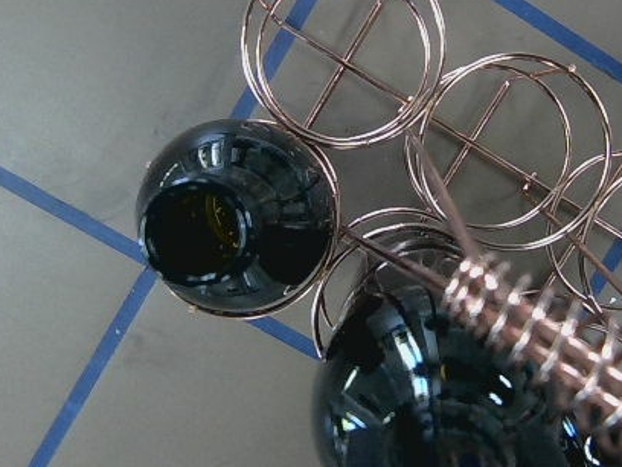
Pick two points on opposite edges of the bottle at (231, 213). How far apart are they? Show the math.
True size ≈ 7.3 cm
Edges: (152, 164), (320, 268)
Apparent size = √((320 - 152)² + (268 - 164)²) = 198 px
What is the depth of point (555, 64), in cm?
40.9
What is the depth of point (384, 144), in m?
0.416
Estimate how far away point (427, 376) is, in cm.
17.4
